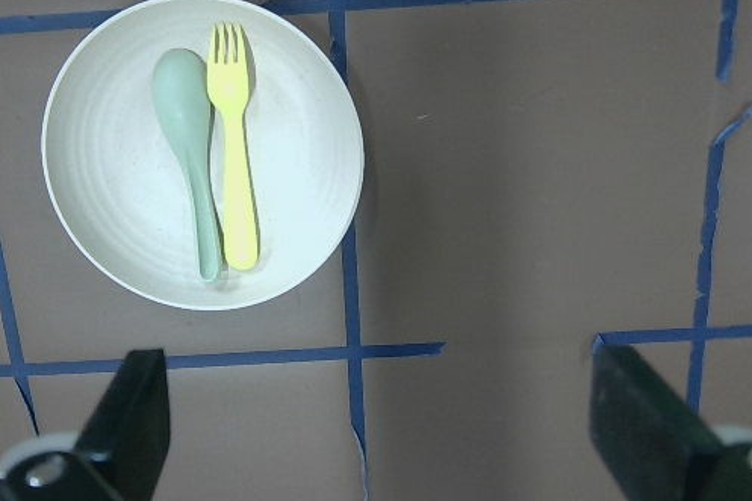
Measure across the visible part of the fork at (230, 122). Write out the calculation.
True span ≈ 15.4 cm
Edges: (224, 25), (239, 268)
Span in the image = sqrt((239 - 224)^2 + (268 - 25)^2) = 243 px
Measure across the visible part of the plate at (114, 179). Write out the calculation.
True span ≈ 19.5 cm
Edges: (41, 152), (362, 152)
Span in the image = 362 - 41 = 321 px
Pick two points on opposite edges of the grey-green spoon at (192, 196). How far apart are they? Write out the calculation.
True span ≈ 14.4 cm
Edges: (175, 51), (202, 276)
Span in the image = sqrt((202 - 175)^2 + (276 - 51)^2) = 227 px
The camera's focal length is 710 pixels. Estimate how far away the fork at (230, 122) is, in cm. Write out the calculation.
Distance from the camera = focal length * true span / span in the image = 710 * 15.4 / 243 = 45.0 cm
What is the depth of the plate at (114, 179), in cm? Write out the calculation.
Distance from the camera = focal length * true span / span in the image = 710 * 19.5 / 321 = 43.1 cm
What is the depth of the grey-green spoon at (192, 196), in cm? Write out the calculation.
Distance from the camera = focal length * true span / span in the image = 710 * 14.4 / 227 = 45.0 cm
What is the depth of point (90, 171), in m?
0.449
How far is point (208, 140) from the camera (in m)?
0.452
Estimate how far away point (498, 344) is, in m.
0.491
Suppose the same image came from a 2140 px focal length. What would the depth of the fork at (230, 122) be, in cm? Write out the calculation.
Distance from the camera = focal length * true span / span in the image = 2140 * 15.4 / 243 = 135.6 cm
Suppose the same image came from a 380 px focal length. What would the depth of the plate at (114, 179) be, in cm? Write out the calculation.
Distance from the camera = focal length * true span / span in the image = 380 * 19.5 / 321 = 23.1 cm
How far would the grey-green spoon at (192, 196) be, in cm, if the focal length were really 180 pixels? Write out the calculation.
Distance from the camera = focal length * true span / span in the image = 180 * 14.4 / 227 = 11.4 cm
